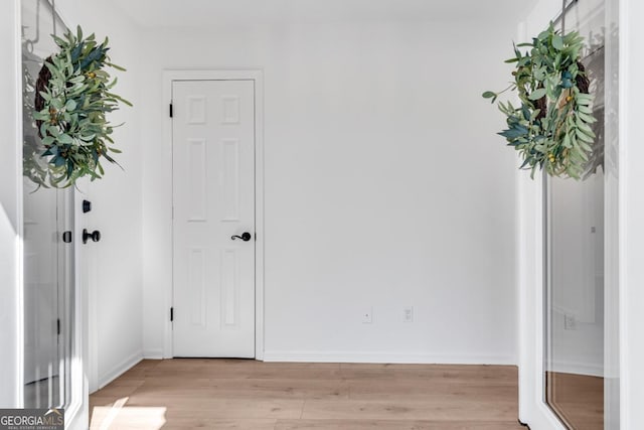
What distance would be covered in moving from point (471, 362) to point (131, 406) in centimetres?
232

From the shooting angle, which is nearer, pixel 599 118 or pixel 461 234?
pixel 599 118

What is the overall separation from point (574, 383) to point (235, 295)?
2.29 m

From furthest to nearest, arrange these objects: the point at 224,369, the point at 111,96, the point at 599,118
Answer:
the point at 224,369, the point at 111,96, the point at 599,118

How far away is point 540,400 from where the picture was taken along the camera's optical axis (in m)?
2.23

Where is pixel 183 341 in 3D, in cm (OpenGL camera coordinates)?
(-106, -97, -346)

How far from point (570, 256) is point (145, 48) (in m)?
3.17

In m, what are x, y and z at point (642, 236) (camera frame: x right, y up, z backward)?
(0.92, -0.06, -1.30)

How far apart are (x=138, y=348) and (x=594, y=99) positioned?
328 centimetres

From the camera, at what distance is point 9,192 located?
5.38 ft

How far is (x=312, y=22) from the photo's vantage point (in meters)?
3.34

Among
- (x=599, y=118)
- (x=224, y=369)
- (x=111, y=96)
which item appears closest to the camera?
(x=599, y=118)

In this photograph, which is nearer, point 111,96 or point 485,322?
point 111,96

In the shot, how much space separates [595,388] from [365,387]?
152 cm

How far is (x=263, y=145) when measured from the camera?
339cm

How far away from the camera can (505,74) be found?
3305 mm

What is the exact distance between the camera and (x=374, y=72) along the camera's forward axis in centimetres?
336

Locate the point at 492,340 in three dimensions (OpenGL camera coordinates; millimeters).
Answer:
(1255, -925, -3334)

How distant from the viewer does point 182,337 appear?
346cm

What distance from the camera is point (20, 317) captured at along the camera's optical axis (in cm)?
173

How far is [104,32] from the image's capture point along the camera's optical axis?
2.92m

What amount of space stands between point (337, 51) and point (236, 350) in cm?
237
